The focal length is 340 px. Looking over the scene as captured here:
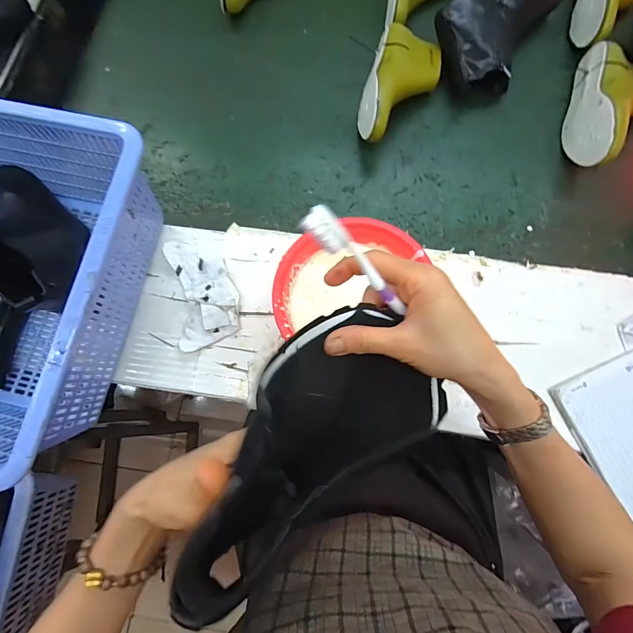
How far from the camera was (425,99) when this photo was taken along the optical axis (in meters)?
0.590

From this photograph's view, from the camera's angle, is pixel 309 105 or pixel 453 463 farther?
pixel 309 105

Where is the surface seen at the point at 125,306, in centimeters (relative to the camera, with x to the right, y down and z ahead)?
(-24.6, -1.4, 43.6)

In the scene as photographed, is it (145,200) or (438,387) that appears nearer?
(438,387)

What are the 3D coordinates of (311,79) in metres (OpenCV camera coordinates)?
(-0.009, -0.432, 0.618)

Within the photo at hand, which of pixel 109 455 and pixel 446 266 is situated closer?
pixel 446 266

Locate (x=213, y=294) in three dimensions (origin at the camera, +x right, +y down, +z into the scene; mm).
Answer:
(-139, -30, 457)

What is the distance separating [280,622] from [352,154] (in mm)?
595

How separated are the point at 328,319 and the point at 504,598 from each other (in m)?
0.233

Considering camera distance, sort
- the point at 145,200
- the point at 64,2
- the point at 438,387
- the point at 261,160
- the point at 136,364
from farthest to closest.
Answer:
the point at 64,2, the point at 261,160, the point at 136,364, the point at 145,200, the point at 438,387

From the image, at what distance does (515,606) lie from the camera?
23.3 cm

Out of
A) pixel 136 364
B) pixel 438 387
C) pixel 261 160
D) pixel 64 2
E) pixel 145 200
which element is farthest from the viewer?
pixel 64 2

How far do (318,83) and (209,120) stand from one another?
20.8 centimetres

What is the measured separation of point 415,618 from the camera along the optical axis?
0.210m

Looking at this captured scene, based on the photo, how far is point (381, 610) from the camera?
21.9 cm

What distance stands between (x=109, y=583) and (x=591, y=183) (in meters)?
0.772

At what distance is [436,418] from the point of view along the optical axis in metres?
0.262

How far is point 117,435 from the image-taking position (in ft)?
3.782

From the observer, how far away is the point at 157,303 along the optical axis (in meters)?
0.481

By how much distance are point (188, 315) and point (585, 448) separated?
1.752ft

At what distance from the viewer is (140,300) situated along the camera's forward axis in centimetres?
47.9

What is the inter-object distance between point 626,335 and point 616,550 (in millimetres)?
303

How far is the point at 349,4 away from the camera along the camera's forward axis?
2.098ft
